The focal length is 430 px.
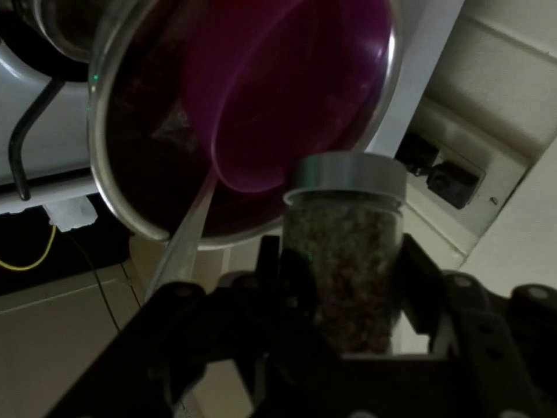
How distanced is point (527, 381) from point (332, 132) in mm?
192

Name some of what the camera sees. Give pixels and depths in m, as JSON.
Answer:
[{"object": "purple bowl", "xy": [281, 104], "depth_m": 0.255}]

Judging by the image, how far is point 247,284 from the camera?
123 millimetres

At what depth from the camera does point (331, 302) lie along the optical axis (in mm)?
141

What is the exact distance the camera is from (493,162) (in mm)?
350

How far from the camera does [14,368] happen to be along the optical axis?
1.25 m

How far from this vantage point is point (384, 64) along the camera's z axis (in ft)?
0.77

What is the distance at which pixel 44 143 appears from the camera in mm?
300

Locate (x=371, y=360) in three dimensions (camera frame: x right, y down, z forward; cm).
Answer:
(2.0, 3.3, 9.4)

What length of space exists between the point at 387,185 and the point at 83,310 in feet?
5.08

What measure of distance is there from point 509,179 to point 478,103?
0.07 m

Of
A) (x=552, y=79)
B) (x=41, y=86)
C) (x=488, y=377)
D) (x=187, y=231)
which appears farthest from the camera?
(x=552, y=79)

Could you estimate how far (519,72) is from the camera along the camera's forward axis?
32.6 cm

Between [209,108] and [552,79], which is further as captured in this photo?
[552,79]

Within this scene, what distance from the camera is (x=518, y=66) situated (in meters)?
0.33

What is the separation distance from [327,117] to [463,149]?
0.17 meters

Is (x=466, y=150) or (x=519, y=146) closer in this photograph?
(x=519, y=146)

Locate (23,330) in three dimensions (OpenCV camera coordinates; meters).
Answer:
(-0.838, 0.398, 1.352)
